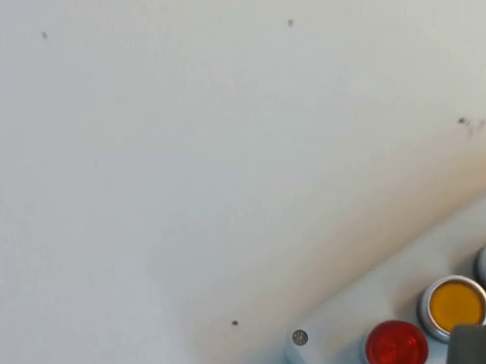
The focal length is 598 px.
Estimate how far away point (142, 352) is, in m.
0.338
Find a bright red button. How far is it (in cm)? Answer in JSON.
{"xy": [397, 348], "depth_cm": 24.8}
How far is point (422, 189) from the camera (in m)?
0.357
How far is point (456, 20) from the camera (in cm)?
38.2
